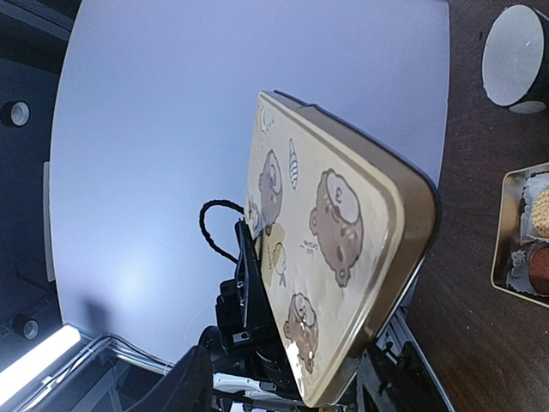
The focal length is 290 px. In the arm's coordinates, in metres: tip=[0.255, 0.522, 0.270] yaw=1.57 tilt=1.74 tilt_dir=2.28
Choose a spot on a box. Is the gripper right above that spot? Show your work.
Box: at (502, 225)
Spot straight below the gripper: (327, 367)
Offset right in the image ≈ 0.134 m
Offset up in the image ≈ 0.114 m
Image right, in the arm's axes = (cos(yaw), sin(yaw)) = (cos(1.57), sin(1.57)) = (0.001, 1.000)
Image up, in the arm's axes = (-sin(yaw), cos(yaw)) = (-1.000, 0.001)
Move = offset right × image right + offset up × image up = 0.134 × (0.001, 1.000) + 0.114 × (-1.000, 0.001) = (-0.114, 0.134) m
Target = tip + move = (0.255, 0.522) + (-0.114, 0.134) = (0.141, 0.656) m
Distance to move = √((-0.114)² + 0.134²) = 0.176 m
Lined up (within 0.02 m)? 0.176 ≥ 0.02, so no
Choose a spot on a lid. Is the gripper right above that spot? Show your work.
Lid: at (343, 249)
Spot straight below the gripper: (327, 367)
Offset right in the image ≈ 0.036 m
Offset up in the image ≈ -0.026 m, ignoring height (the point only appears above the landing spot because of the viewpoint)
Image right, in the arm's axes = (cos(yaw), sin(yaw)) = (cos(1.57), sin(1.57)) = (0.001, 1.000)
Image up, in the arm's axes = (-sin(yaw), cos(yaw)) = (-1.000, 0.001)
Move = offset right × image right + offset up × image up = 0.036 × (0.001, 1.000) + (-0.026) × (-1.000, 0.001) = (0.026, 0.036) m
Target = tip + move = (0.255, 0.522) + (0.026, 0.036) = (0.281, 0.558) m
Distance to move = √(0.026² + 0.036²) = 0.044 m
Lined up (within 0.02 m)? 0.044 ≥ 0.02, so no
